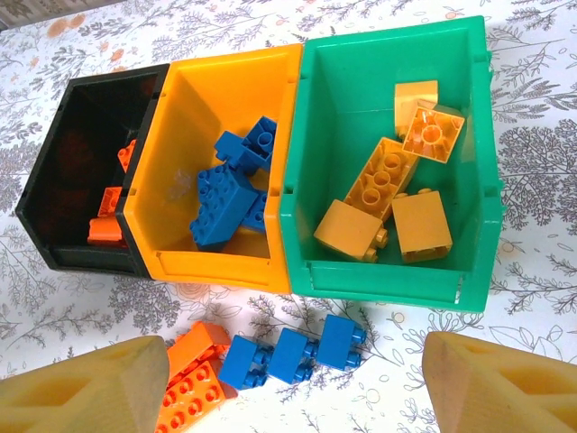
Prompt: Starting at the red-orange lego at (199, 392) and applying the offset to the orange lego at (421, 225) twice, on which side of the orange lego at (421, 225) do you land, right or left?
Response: right

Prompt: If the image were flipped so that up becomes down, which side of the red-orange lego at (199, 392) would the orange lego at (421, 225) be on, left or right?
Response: right

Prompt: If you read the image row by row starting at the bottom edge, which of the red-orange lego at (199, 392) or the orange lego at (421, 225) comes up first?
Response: the red-orange lego

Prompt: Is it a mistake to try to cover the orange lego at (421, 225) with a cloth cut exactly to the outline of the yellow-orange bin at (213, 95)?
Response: no

